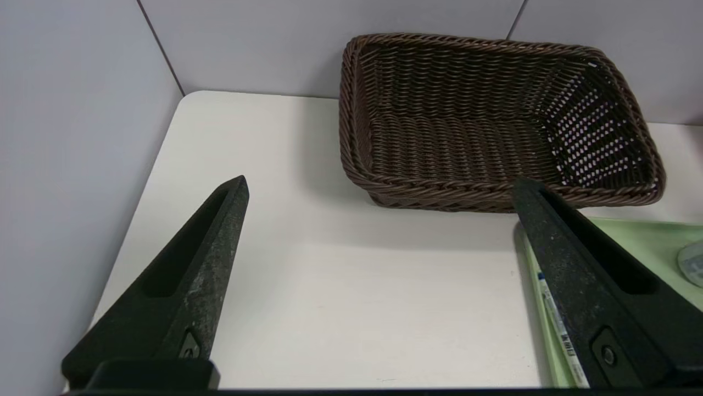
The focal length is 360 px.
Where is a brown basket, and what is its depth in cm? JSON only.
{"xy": [472, 111], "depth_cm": 45.5}
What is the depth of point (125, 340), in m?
0.063
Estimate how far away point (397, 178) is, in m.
0.305
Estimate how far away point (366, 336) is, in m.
0.332
